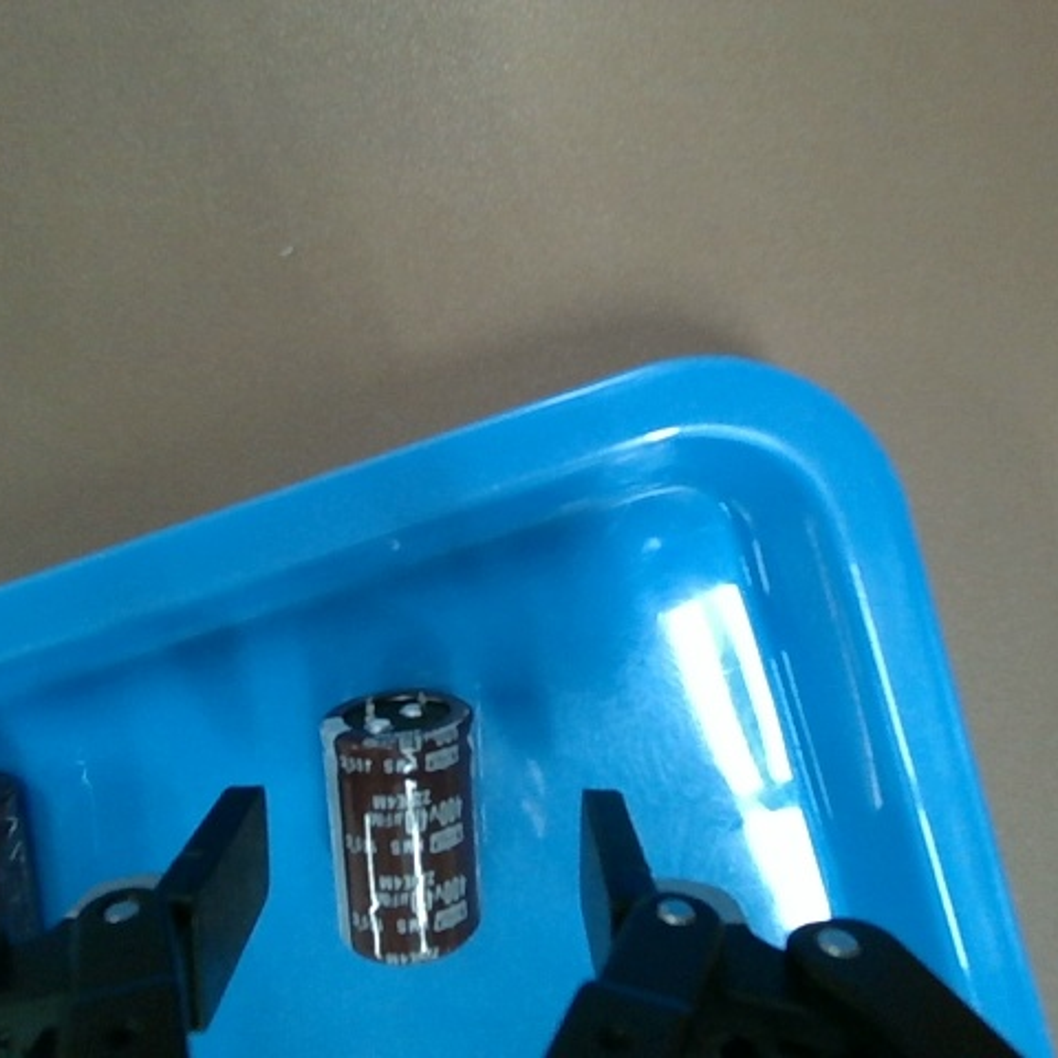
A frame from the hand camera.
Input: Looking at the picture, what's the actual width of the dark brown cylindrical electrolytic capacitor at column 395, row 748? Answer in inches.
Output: roughly 1.0 inches
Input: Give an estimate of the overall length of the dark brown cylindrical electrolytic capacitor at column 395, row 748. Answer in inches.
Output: roughly 2.0 inches
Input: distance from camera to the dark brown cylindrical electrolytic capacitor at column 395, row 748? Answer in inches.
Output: roughly 6.0 inches
